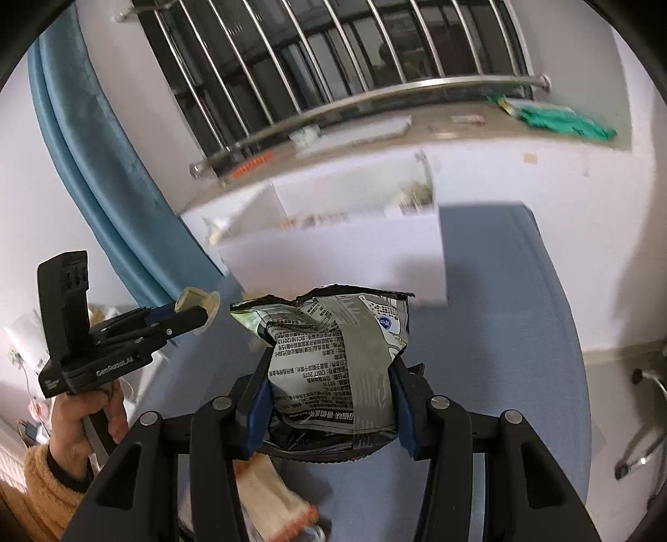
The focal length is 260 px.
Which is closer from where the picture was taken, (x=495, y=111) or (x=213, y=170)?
(x=495, y=111)

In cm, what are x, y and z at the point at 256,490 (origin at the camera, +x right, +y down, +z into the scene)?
(-5.9, 16.6, 15.4)

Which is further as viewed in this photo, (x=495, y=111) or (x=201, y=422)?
(x=495, y=111)

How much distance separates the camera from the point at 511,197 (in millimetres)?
349

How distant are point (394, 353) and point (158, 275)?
0.740 meters

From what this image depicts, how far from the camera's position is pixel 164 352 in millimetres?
925

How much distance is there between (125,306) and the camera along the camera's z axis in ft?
2.662

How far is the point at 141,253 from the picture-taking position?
0.566m

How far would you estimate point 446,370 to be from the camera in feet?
0.695

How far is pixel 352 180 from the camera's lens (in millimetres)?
398

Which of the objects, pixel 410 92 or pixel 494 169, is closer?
pixel 494 169

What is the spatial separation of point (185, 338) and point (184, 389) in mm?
112

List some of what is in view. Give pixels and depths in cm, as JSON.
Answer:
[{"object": "white box", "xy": [346, 254], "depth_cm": 25.7}, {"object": "cup", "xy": [185, 299], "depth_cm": 20.8}, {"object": "grey chip bag", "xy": [334, 359], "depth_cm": 9.1}]

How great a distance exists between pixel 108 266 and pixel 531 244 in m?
1.248

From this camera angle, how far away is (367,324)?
0.103 metres

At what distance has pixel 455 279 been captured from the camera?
0.929ft

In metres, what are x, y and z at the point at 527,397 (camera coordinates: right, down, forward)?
(0.173, 0.095, 0.157)

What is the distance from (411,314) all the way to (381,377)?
198 mm
